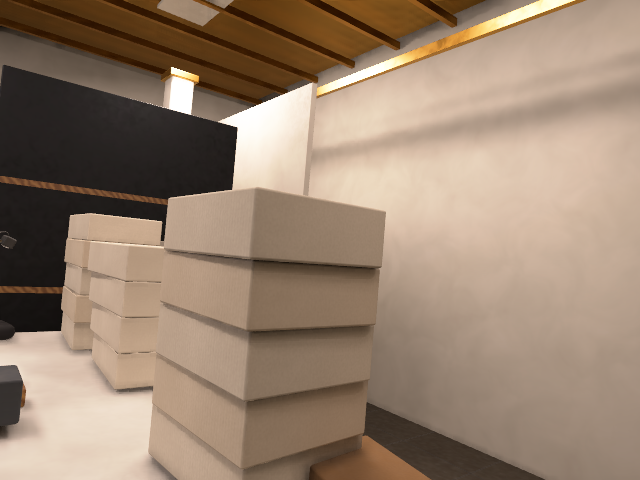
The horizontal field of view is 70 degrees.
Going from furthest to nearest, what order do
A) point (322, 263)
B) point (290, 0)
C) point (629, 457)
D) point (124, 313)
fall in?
point (290, 0) → point (629, 457) → point (124, 313) → point (322, 263)

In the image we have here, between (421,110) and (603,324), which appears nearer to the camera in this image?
(603,324)

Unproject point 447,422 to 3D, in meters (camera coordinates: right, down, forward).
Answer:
(1.038, 1.486, 3.701)

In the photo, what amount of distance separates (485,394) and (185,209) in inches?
123.93

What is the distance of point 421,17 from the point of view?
13.463 ft

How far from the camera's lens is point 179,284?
1044 millimetres

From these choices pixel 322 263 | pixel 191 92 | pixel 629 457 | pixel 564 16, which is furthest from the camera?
pixel 191 92

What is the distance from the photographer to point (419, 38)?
430.1 cm

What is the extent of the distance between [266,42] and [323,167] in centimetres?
147.2

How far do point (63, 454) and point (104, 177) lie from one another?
2.264 metres

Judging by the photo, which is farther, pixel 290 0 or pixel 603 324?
pixel 290 0

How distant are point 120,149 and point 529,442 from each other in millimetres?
3473

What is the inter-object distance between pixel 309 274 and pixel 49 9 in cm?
486.7

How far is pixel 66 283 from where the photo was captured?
8.034ft

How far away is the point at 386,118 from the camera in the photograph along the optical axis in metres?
4.554

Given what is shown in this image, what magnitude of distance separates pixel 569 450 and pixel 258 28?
425.6cm

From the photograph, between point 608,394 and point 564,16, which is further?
point 564,16

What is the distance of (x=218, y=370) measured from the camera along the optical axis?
0.898 metres

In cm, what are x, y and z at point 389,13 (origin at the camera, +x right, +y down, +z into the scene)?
(62.4, -203.5, 408.1)

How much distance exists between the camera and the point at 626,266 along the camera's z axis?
2804 millimetres

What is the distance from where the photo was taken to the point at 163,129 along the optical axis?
3.263 metres

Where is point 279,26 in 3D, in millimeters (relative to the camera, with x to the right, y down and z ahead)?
(-399, -2105, 4479)

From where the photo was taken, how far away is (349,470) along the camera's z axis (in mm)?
960
